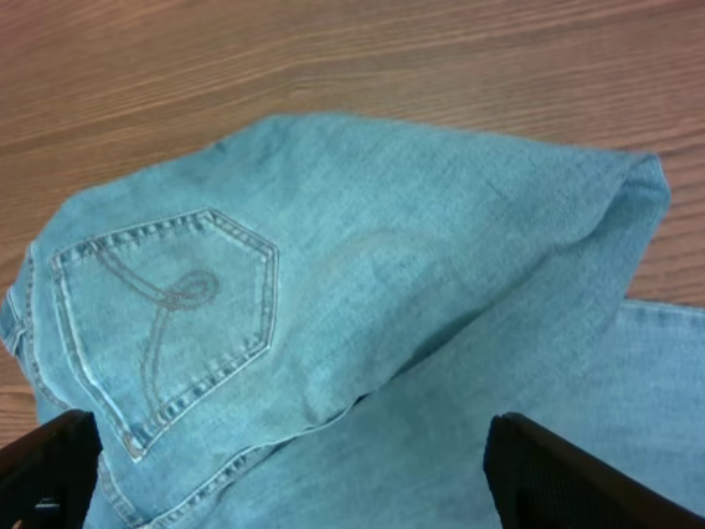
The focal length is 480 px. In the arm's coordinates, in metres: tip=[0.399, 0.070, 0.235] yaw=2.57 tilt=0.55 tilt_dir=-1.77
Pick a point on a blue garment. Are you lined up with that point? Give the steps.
Blue garment: at (385, 262)
Going straight down, the gripper lands at: (359, 351)
Error right in the image: about 0.014 m
Error up in the image: about 0.048 m
Image right, in the arm's axes = (cos(yaw), sin(yaw)) = (cos(2.57), sin(2.57)) = (-0.841, 0.541)
Image up, in the arm's axes = (-sin(yaw), cos(yaw)) = (-0.541, -0.841)
Move = error right * image right + error up * image up = 0.014 * (-0.841, 0.541) + 0.048 * (-0.541, -0.841) = (-0.038, -0.033) m
Goal = tip + move = (0.399, 0.070) + (-0.038, -0.033) = (0.361, 0.037) m
Length of the move = sqrt((-0.038)^2 + (-0.033)^2) = 0.050 m
Lined up (within 0.02 m)? 0.050 >= 0.02, so no
